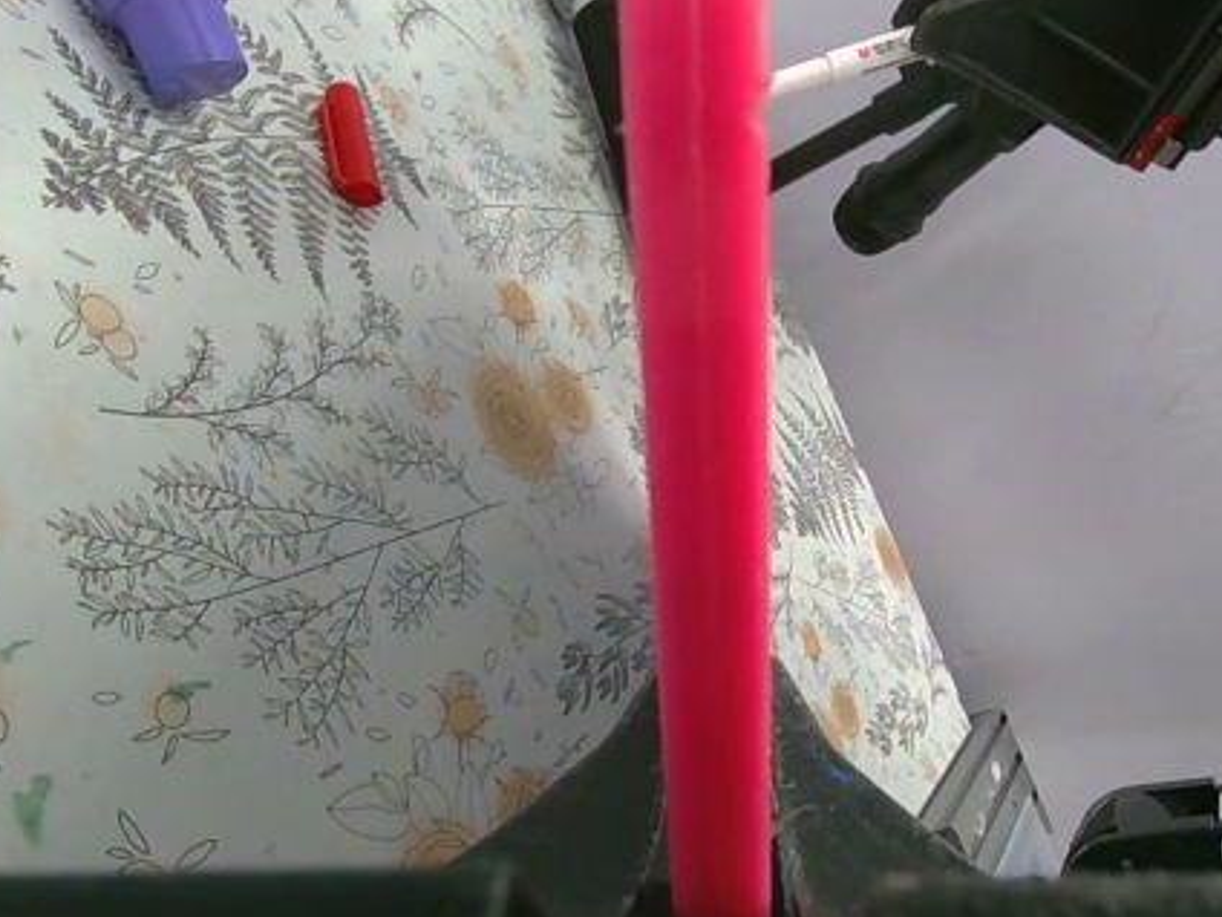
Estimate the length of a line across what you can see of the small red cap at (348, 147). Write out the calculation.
Actual span ≈ 4.2 cm
Endpoints: (335, 82), (360, 206)
Span in pixels = √((360 − 335)² + (206 − 82)²) = 126 px
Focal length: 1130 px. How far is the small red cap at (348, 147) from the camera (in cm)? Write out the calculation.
Distance from the camera = focal length × actual span ÷ span in pixels = 1130 × 4.2 ÷ 126 = 37.7 cm
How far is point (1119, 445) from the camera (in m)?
0.72
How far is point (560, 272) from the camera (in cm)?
46.2
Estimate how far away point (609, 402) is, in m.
0.46
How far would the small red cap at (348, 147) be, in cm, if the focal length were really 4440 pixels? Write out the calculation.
Distance from the camera = focal length × actual span ÷ span in pixels = 4440 × 4.2 ÷ 126 = 148.0 cm
